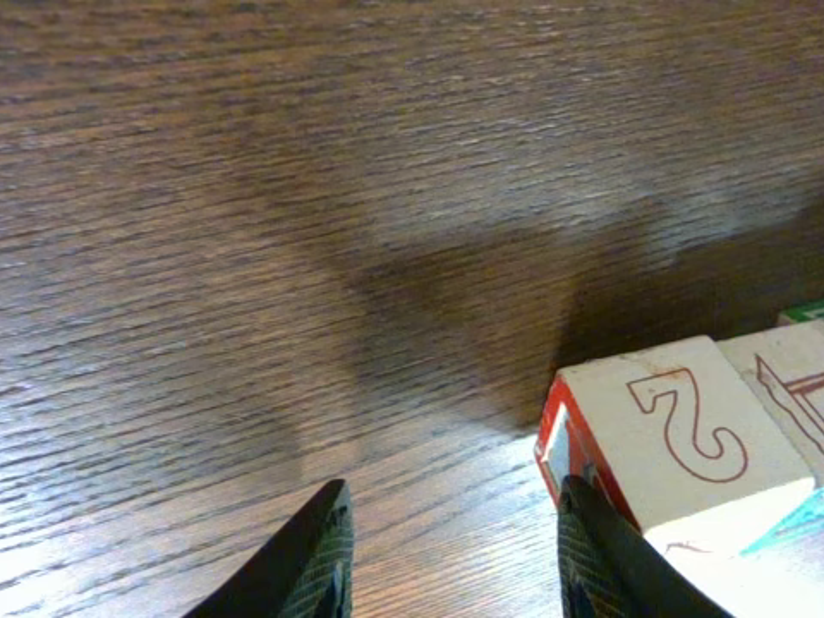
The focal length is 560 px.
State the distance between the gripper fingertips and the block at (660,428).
1.4 inches
